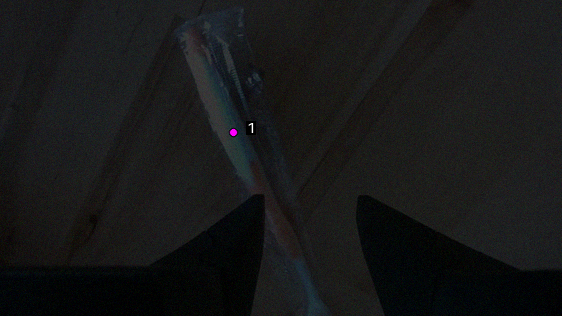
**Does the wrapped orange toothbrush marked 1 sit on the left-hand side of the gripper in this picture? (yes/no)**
yes

